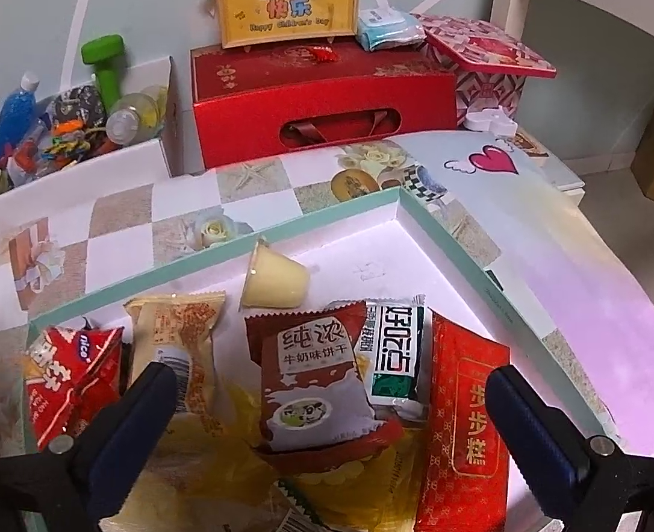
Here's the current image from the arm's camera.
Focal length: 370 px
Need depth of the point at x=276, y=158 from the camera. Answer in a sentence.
The point at x=276, y=158 sits 33.9 cm from the camera.
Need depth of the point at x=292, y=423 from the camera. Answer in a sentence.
The point at x=292, y=423 sits 12.3 cm from the camera.
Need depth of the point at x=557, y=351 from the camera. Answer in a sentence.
The point at x=557, y=351 sits 19.2 cm from the camera.
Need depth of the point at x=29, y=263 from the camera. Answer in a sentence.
The point at x=29, y=263 sits 25.0 cm from the camera.
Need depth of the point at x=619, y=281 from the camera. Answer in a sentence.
The point at x=619, y=281 sits 23.8 cm from the camera.
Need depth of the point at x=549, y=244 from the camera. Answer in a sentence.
The point at x=549, y=244 sits 26.4 cm from the camera.
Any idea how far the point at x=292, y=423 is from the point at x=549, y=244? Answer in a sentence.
The distance separating the point at x=292, y=423 and the point at x=549, y=244 is roughly 25.0 cm.
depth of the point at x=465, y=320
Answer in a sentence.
The point at x=465, y=320 lies at roughly 22.4 cm from the camera.
